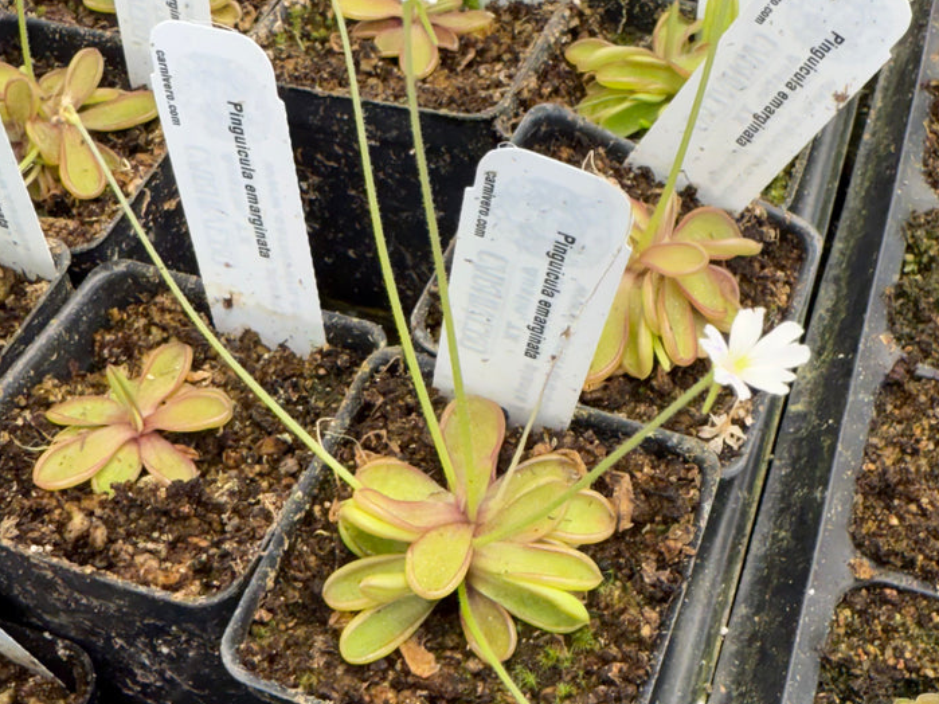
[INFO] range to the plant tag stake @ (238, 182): 26.2 cm.
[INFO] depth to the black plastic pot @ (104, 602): 27.1 cm.
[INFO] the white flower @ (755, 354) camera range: 23.1 cm.
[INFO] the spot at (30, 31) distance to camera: 34.2 cm.
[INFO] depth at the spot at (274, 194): 26.2 cm.
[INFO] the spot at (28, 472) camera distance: 28.2 cm.
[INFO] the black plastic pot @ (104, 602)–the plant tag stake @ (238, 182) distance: 7.0 cm.
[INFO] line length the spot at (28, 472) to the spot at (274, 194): 6.5 cm.
